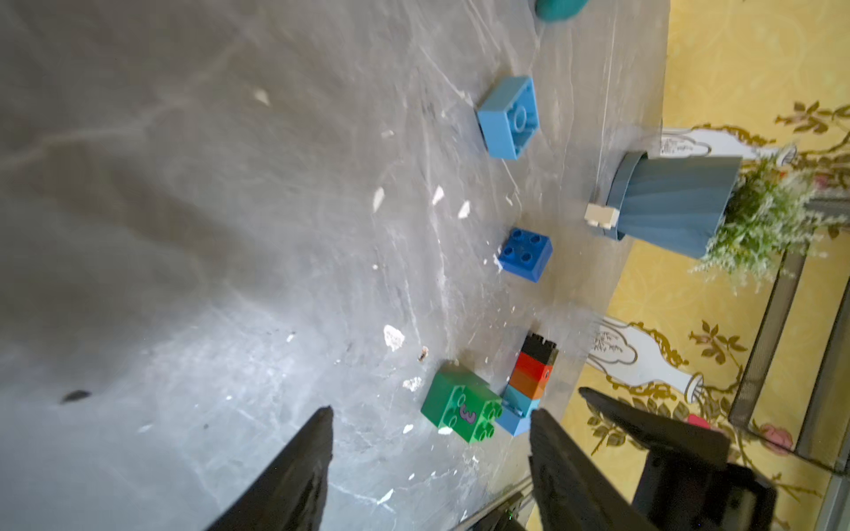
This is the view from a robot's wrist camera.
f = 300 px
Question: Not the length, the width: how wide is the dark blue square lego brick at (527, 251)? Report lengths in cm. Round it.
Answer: 4 cm

